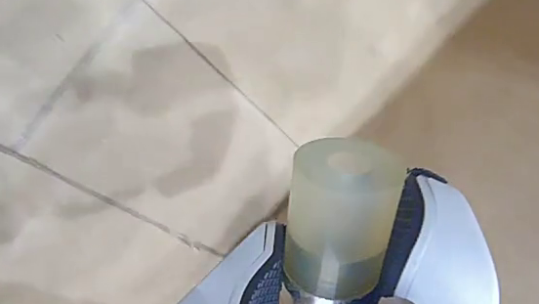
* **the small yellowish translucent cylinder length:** 3.8 centimeters
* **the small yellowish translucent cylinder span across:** 2.3 centimeters
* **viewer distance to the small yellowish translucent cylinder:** 9.9 centimeters
